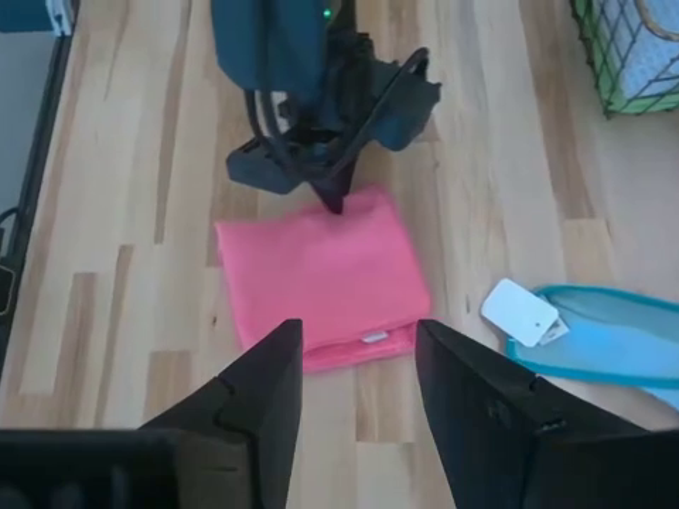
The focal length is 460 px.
How far is the white tag at (517, 310) from where the picture was taken?
A: 35.4 cm B: 18.4 cm
=> A
In which direction and by how much should the end effector translate sideways to align with the white tag at (517, 310)?
A: 14.4 cm to the right B: 14.4 cm to the left
=> A
how much to move the arm left or right and up or down so it lines up with the basket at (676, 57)
A: 24.2 cm to the right, 7.5 cm down B: 24.2 cm to the left, 7.5 cm up C: 24.2 cm to the left, 7.5 cm down D: 24.2 cm to the right, 7.5 cm up
=> D
Sideways adjustment for the hot pink towel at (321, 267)?
=> 0.6 cm to the left
